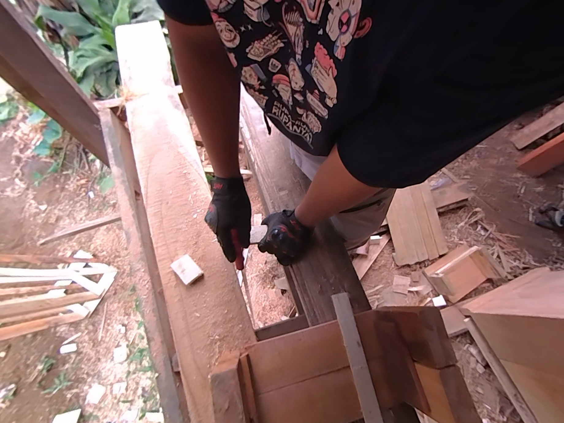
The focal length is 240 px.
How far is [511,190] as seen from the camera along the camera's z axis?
1375mm

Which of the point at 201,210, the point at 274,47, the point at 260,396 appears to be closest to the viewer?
the point at 274,47

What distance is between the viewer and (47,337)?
1686 millimetres

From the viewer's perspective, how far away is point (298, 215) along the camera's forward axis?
1.762 ft

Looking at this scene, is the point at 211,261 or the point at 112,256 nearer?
the point at 211,261

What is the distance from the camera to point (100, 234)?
1.954 meters

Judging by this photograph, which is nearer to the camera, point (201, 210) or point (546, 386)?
point (201, 210)

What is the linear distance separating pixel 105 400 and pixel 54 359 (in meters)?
0.461

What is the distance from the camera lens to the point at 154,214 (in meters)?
0.628

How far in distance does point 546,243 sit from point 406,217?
2.773 feet

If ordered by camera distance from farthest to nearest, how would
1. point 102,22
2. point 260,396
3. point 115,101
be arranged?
1. point 102,22
2. point 115,101
3. point 260,396

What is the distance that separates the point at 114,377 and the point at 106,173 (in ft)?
5.052

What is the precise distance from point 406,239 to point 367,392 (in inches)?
34.65

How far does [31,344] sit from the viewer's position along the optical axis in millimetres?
1652

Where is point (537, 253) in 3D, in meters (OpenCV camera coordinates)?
(1.377, 0.224, 1.305)

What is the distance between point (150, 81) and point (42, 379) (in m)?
2.057

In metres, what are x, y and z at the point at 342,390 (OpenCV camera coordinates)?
(0.126, 0.374, 0.505)

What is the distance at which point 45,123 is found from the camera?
6.279 ft

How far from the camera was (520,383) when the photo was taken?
0.905 metres

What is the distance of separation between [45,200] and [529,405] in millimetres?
3302

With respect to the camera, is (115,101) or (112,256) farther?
(112,256)

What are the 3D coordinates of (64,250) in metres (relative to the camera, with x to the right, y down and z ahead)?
(-1.750, 0.317, 1.945)

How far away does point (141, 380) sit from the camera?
5.188ft
